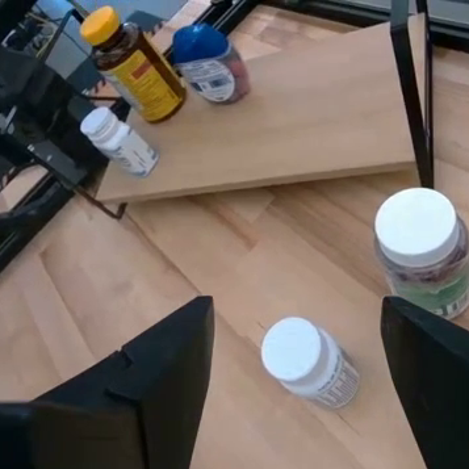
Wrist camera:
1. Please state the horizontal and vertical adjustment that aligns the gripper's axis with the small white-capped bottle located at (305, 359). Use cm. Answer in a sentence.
The end effector points straight at the small white-capped bottle located at (305, 359) after shifting 1.7 cm right and 11.6 cm down.
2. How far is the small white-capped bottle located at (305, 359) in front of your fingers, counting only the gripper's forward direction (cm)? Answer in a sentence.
Along where the gripper points, the separation between its tips and the small white-capped bottle located at (305, 359) is 13.9 cm.
